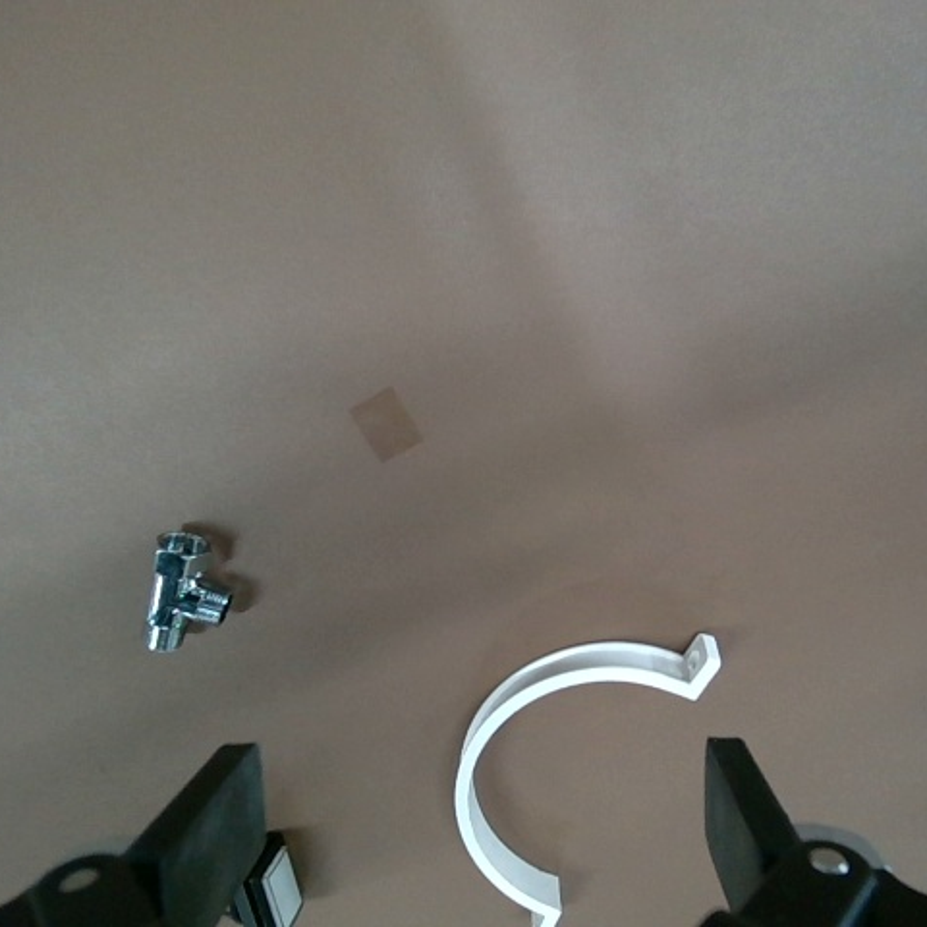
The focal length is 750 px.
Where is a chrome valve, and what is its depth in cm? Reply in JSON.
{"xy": [178, 589], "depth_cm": 35.8}
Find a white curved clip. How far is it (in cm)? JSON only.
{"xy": [468, 777], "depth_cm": 38.4}
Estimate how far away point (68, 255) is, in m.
0.33
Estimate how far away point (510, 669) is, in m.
0.39
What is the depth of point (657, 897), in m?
0.43
